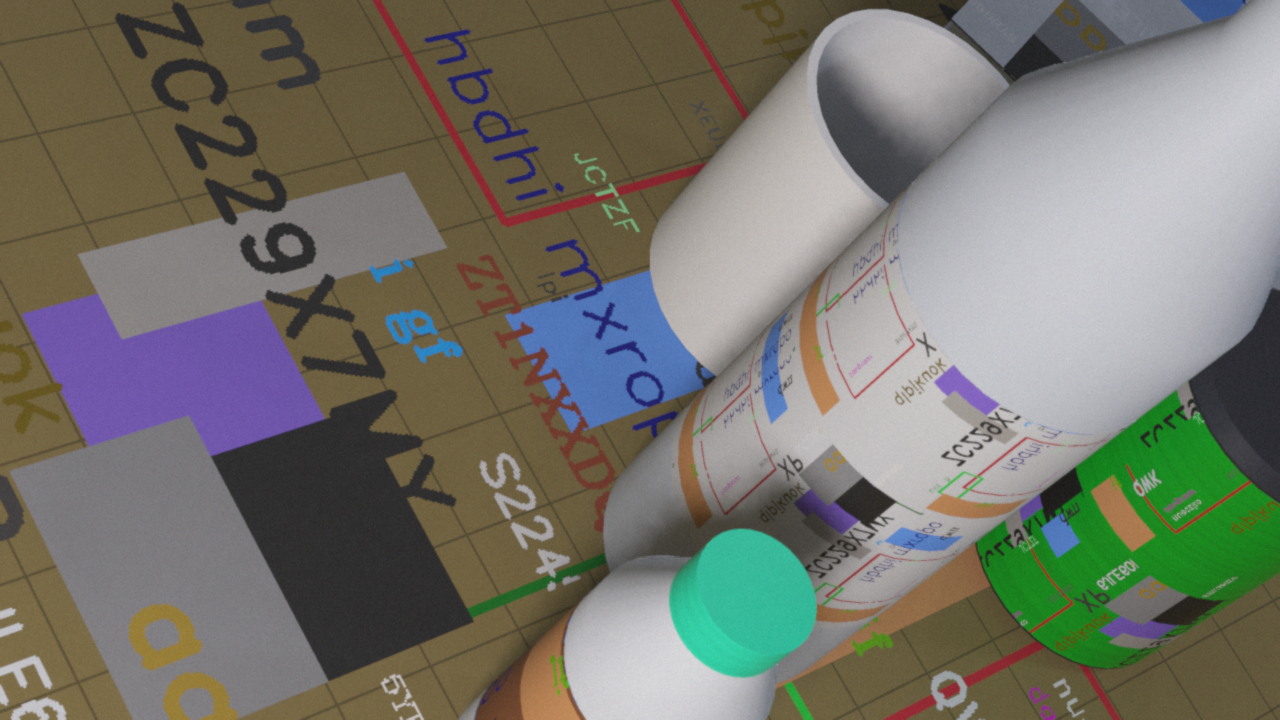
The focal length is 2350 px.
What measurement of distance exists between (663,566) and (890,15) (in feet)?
0.679

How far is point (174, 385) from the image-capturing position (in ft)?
1.982

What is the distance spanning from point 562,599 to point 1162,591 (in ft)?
0.560

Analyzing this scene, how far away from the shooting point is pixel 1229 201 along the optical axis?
1.579 ft

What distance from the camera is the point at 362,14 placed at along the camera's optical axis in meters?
0.698

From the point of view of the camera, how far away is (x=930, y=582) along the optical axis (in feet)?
2.269

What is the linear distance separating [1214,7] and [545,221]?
0.310m

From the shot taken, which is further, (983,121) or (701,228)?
(701,228)

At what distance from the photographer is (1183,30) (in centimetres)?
49.3

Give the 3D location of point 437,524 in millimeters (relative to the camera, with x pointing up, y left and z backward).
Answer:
(-43, 54, -621)

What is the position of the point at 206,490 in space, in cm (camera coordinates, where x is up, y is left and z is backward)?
(-3.3, 10.9, -59.3)

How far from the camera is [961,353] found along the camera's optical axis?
0.520m

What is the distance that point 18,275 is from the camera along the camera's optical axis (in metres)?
0.599

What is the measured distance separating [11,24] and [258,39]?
0.072 metres

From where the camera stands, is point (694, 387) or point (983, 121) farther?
point (694, 387)

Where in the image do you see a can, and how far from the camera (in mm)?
(1154,518), 644 mm

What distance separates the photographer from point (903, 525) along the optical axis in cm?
56.5

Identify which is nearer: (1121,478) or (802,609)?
(802,609)
